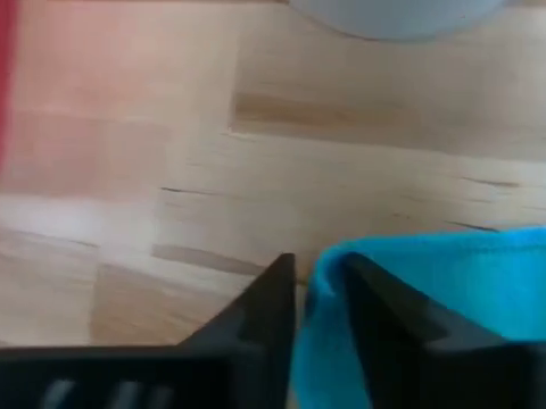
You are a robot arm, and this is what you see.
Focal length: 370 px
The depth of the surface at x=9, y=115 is 15.1cm.
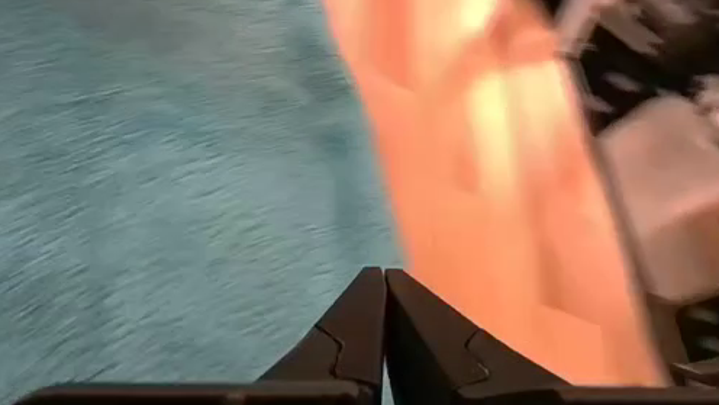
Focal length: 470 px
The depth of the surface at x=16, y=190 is 14.7cm.
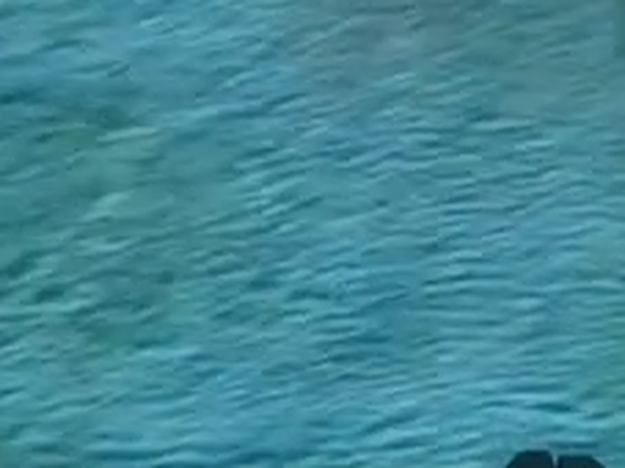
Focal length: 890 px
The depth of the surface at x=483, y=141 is 13.4cm.
